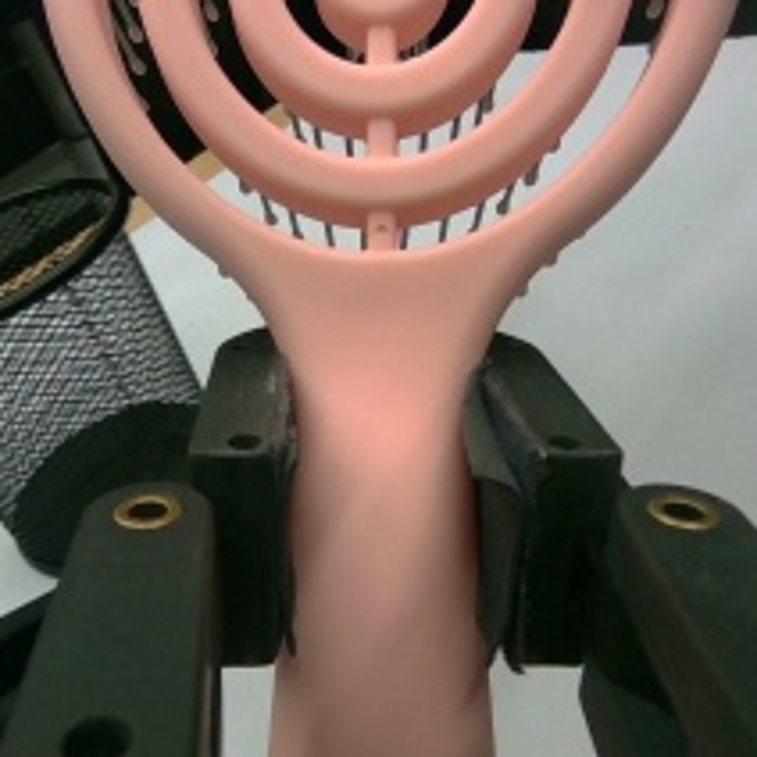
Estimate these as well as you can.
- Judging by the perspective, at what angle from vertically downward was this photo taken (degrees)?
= 54
